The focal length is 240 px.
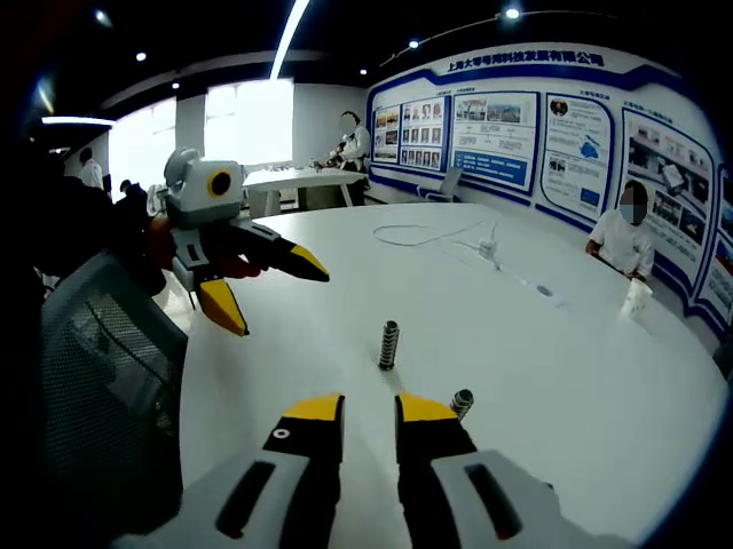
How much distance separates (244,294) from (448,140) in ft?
10.13

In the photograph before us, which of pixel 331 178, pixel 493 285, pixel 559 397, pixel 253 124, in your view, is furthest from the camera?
pixel 253 124

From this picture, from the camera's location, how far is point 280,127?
11.768 ft

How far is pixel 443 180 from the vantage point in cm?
263.5

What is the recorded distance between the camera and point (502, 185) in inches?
82.29

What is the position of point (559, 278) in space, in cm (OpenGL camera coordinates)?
(45.1, 0.9, -44.8)

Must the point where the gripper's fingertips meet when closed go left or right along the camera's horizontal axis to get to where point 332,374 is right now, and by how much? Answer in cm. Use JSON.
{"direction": "left", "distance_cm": 4.3}

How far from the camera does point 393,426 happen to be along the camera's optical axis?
183mm

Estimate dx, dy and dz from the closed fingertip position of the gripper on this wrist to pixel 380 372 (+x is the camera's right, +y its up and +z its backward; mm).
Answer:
(6, -31, -112)

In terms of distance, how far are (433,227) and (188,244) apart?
652 mm

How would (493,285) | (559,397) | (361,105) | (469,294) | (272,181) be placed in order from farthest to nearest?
1. (361,105)
2. (272,181)
3. (493,285)
4. (469,294)
5. (559,397)

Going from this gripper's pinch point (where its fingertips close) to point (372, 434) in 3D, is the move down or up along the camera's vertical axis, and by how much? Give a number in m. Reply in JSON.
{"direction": "down", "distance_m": 0.067}

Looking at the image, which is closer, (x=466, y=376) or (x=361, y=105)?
(x=466, y=376)

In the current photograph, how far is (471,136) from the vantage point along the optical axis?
2211 millimetres

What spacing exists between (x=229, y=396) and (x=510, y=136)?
2693mm

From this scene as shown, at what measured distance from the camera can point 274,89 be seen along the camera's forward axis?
123.00 inches

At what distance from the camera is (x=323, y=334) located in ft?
0.93

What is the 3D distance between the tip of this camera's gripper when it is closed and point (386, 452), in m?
0.09

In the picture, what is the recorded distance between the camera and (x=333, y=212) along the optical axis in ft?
2.62

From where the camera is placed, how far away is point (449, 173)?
2.54 meters

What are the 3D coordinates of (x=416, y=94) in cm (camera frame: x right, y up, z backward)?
(67.2, 280.2, -272.9)

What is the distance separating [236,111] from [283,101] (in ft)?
2.97

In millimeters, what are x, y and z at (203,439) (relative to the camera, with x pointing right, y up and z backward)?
(-151, -142, -141)

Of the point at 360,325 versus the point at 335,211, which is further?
the point at 335,211

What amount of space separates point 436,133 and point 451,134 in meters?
0.29

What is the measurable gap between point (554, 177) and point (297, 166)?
422.9 cm

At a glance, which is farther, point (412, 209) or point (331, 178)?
point (331, 178)
